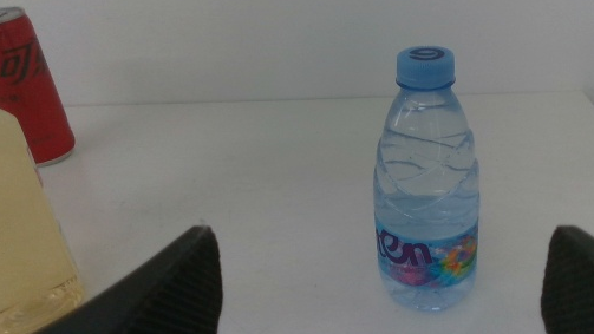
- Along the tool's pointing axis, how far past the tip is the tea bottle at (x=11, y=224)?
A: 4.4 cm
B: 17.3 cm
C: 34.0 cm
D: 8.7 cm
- B
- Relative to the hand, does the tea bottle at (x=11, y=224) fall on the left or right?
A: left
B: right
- A
